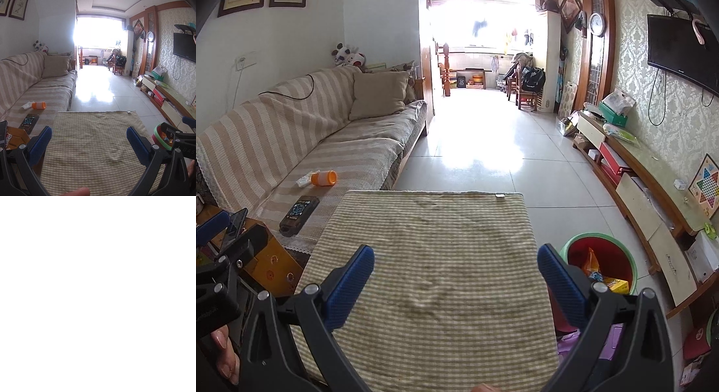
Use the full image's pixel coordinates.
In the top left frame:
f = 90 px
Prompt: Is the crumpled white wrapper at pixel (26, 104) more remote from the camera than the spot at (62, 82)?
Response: Nope

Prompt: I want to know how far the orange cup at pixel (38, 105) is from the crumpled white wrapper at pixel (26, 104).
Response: About 18 cm

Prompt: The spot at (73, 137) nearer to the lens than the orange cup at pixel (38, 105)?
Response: Yep

